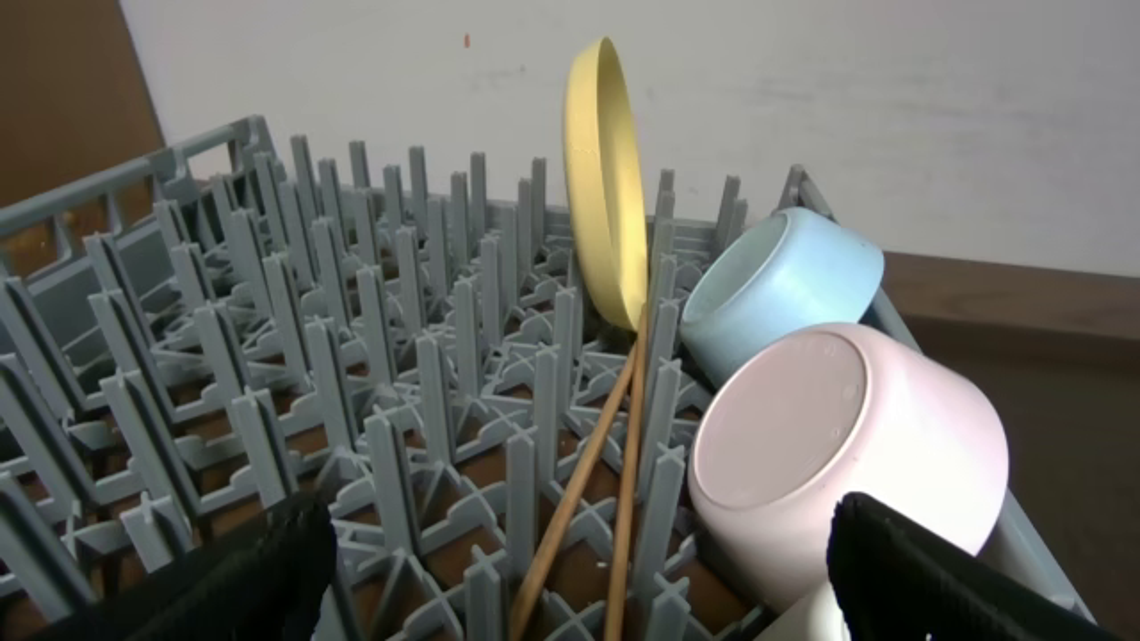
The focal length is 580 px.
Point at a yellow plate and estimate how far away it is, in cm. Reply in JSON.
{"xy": [599, 136], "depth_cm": 29.3}
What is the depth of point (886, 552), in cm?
7.6
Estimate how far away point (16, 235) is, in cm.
34.3
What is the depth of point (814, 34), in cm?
49.8
